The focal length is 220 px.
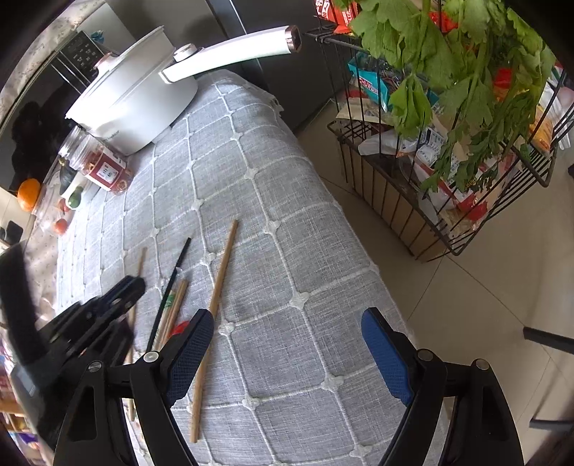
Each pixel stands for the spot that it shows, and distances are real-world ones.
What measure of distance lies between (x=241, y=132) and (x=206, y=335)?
23.8 centimetres

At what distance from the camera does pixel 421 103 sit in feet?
0.222

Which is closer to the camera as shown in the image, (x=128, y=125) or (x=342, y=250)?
(x=342, y=250)

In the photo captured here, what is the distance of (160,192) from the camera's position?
0.255m

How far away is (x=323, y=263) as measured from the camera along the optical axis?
0.567 feet

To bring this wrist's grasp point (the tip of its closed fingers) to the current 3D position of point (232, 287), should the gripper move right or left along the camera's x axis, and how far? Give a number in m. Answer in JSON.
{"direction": "left", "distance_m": 0.051}

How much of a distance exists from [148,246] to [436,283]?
21.23 inches

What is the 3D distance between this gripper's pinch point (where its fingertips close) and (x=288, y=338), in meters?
0.045

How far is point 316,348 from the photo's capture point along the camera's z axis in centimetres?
15.2

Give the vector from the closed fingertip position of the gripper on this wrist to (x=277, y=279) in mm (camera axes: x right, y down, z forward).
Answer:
(-10, -15, 51)

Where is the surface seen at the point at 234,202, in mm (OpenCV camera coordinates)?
(-55, -51, 216)

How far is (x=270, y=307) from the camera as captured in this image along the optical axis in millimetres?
175

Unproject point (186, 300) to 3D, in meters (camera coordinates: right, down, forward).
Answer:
(-0.102, 0.048, 0.199)

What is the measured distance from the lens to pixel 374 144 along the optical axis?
0.888 feet

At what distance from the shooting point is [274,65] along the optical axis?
36.5cm

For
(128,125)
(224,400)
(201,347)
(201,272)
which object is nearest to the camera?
(201,347)

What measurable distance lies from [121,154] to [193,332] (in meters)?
0.391

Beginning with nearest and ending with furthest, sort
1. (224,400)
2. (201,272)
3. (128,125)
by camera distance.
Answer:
(224,400)
(201,272)
(128,125)

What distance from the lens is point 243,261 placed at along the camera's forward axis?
0.637ft

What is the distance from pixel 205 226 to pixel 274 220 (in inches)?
3.01

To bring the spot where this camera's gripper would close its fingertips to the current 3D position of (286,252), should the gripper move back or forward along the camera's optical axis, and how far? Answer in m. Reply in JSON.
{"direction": "forward", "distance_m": 0.055}

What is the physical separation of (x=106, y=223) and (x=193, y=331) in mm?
339

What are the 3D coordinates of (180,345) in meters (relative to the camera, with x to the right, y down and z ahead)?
(-0.045, 0.039, 0.078)

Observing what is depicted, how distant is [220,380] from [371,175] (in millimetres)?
355

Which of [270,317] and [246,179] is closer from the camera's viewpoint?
[270,317]

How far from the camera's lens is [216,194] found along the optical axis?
8.88 inches

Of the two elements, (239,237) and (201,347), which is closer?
(201,347)
